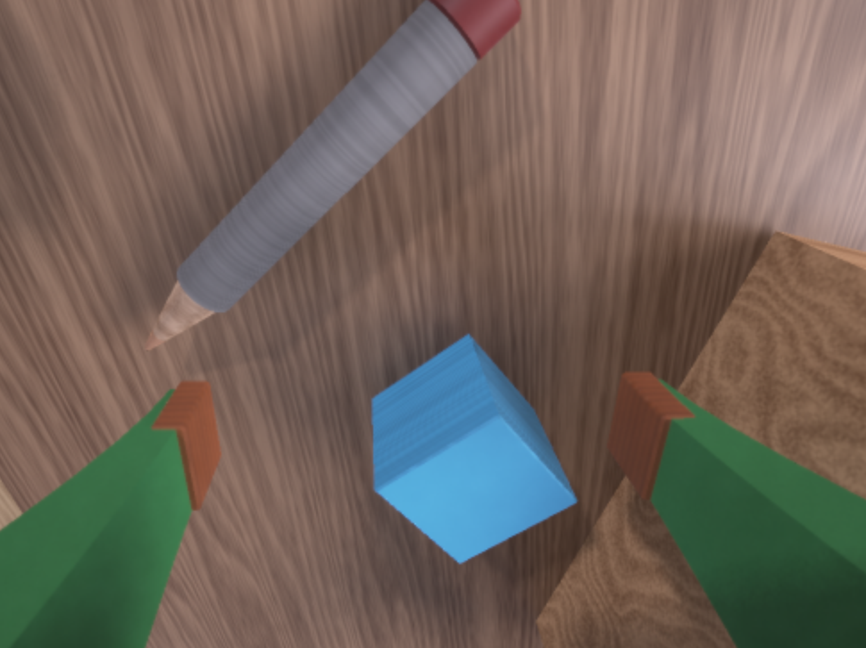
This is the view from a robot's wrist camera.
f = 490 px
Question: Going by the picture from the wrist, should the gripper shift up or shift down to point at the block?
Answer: Down

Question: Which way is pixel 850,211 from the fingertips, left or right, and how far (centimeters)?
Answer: Right by 13 cm

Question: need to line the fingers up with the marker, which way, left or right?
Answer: Left

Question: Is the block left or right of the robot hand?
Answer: Right

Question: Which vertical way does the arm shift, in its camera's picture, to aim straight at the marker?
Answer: Up

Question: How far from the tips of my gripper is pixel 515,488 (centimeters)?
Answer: 4 cm

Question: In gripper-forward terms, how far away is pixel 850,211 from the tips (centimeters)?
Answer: 5 cm

